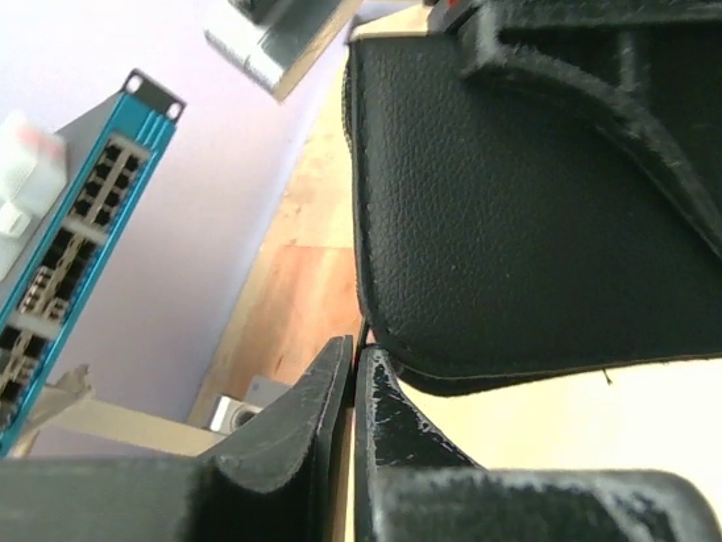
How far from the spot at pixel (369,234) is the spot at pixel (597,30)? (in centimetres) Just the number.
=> 6.8
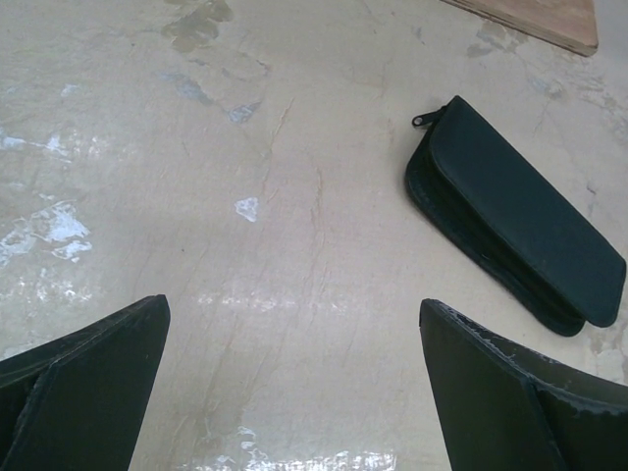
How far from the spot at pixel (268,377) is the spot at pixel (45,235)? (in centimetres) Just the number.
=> 15.7
